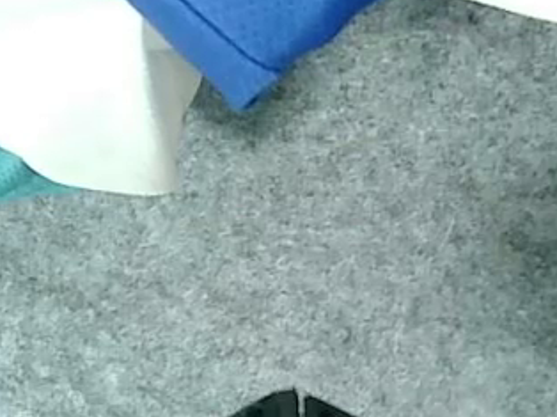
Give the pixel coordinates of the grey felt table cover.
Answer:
(492, 295)

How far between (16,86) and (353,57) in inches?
3.01

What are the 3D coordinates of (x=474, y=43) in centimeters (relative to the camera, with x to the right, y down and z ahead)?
(4.2, -3.5, 17.3)

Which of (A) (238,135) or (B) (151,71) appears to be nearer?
(B) (151,71)

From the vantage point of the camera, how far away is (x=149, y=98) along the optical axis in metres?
0.139

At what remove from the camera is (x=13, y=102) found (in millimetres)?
137

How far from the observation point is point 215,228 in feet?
0.641

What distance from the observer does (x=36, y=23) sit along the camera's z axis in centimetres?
13.0

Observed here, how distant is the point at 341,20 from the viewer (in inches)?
4.63

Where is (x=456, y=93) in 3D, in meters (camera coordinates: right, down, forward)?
(0.039, -0.025, 0.175)

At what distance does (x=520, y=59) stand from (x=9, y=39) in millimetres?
101

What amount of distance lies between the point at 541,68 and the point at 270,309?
8.2 centimetres

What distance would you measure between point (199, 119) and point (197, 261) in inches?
1.34

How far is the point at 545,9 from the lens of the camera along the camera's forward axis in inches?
6.36

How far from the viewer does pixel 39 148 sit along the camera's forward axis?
143mm

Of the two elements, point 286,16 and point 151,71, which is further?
point 151,71

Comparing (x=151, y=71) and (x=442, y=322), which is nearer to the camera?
(x=151, y=71)

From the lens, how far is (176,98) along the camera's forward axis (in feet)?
0.512
